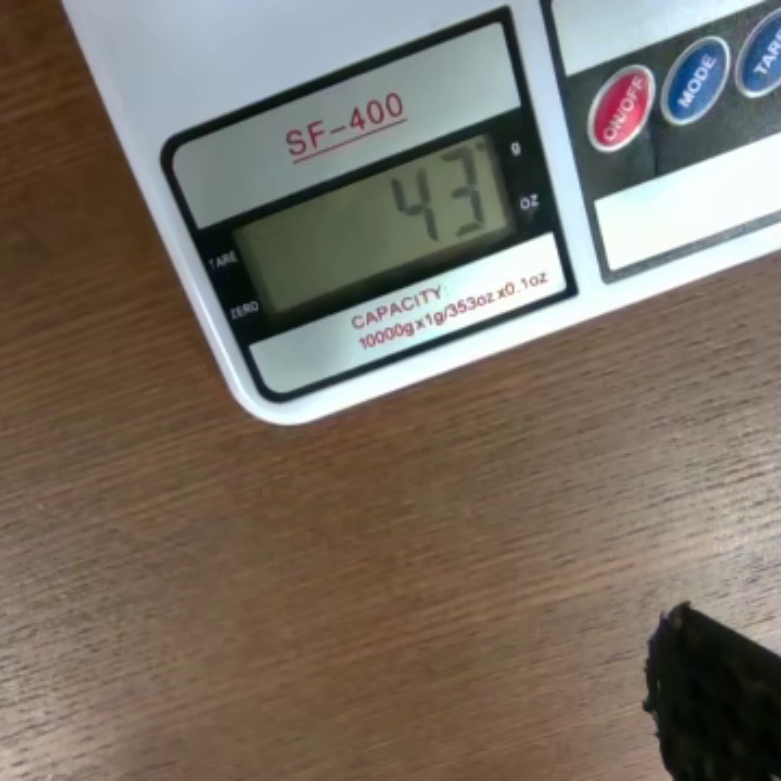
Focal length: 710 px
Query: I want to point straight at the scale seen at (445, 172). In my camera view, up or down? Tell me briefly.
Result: Head up to aim at the scale.
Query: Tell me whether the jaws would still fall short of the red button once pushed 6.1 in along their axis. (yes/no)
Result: no
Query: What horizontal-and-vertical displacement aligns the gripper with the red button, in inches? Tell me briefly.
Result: Go 2.2 in right and 2.5 in up.
